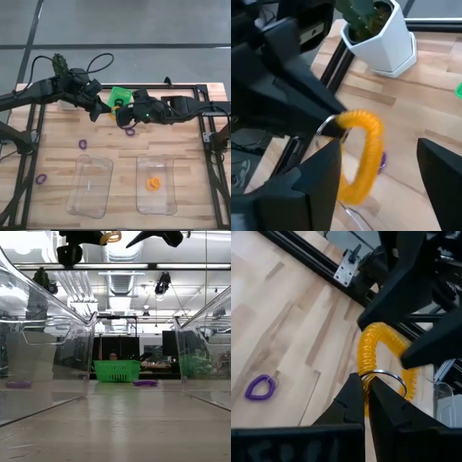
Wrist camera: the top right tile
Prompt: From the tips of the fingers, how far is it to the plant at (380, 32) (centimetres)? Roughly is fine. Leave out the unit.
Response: 34

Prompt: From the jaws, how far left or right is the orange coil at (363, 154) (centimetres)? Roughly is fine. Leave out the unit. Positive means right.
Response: -1

